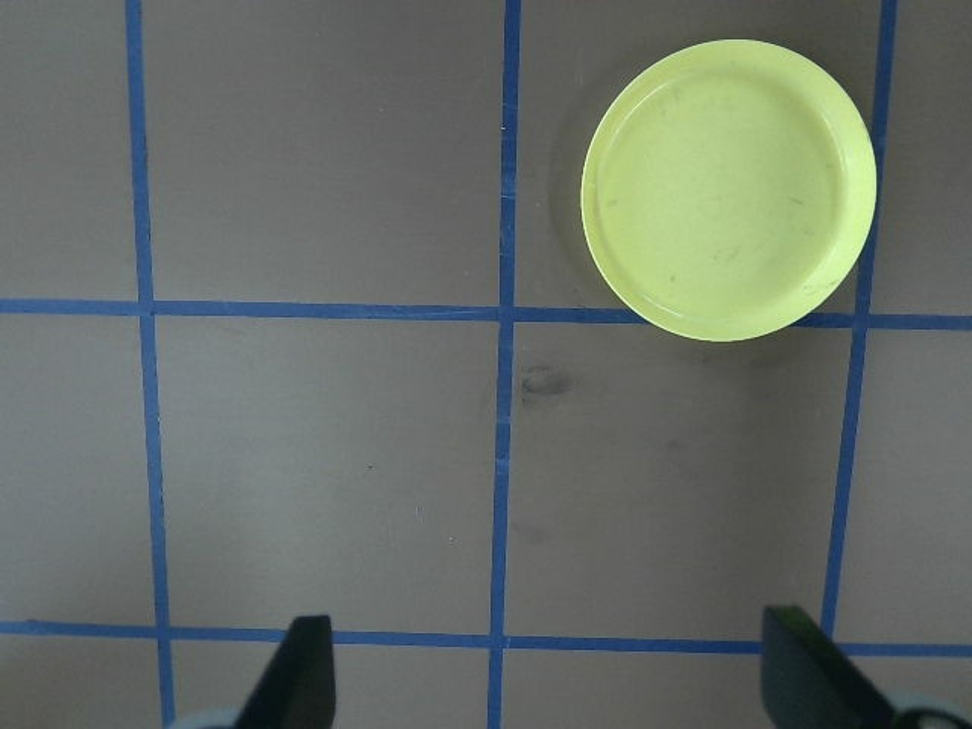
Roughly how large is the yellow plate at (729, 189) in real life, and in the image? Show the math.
True span ≈ 18.6 cm
Edge pixels: (620, 299), (836, 82)
Apparent span = √((836 - 620)² + (299 - 82)²) = 306 px
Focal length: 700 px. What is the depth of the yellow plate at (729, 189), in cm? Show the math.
Distance from the camera = focal length × true span / apparent span = 700 × 18.6 / 306 = 42.5 cm
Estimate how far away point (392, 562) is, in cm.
50.5
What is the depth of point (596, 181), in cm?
45.2
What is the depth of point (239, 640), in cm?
51.7
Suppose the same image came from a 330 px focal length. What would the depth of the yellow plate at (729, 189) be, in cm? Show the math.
Distance from the camera = focal length × true span / apparent span = 330 × 18.6 / 306 = 20.1 cm
